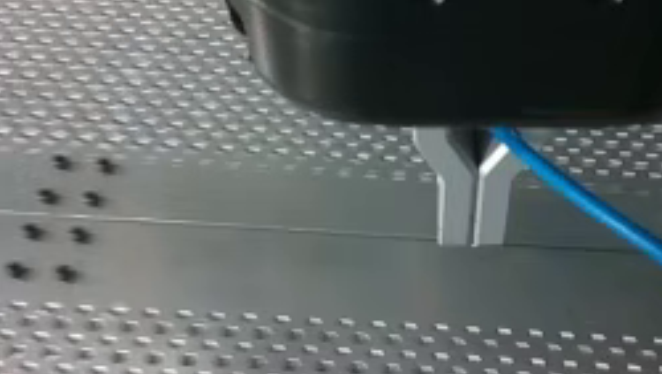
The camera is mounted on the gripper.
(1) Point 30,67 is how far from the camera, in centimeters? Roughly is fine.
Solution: Roughly 65 centimeters from the viewpoint.
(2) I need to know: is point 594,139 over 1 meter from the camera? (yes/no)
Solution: no
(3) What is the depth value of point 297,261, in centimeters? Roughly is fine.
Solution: 54 centimeters or so.
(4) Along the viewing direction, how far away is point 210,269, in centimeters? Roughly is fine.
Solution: 53 centimeters, roughly.
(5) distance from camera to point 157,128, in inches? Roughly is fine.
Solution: That's 24 inches.
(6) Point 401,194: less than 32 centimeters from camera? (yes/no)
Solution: no
